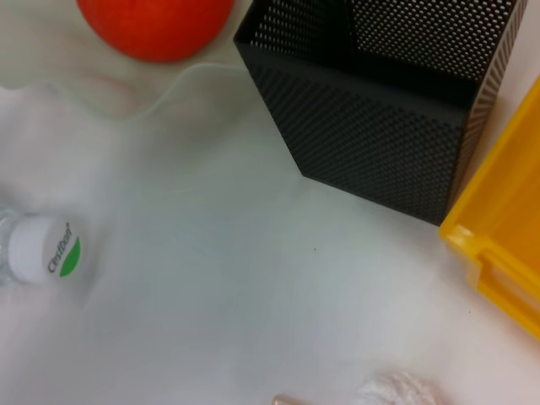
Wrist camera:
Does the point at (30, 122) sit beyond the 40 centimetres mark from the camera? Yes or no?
no
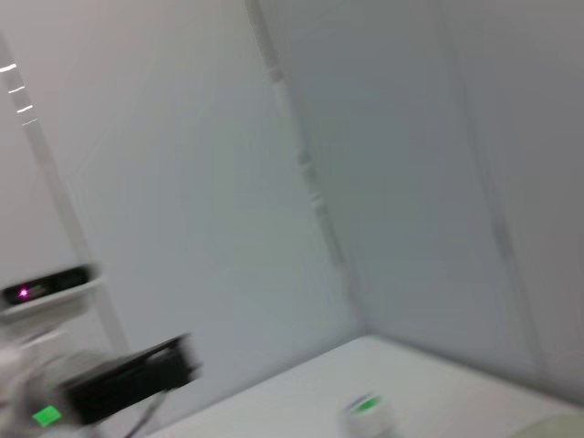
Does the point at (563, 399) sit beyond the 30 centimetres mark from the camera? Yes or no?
yes
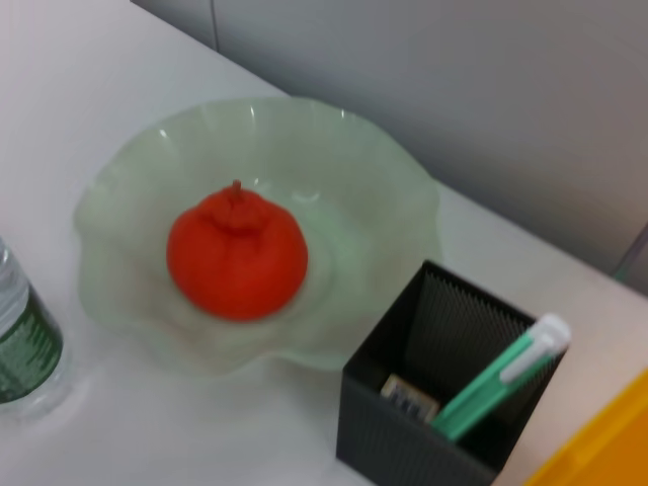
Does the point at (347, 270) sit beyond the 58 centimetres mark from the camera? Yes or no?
no
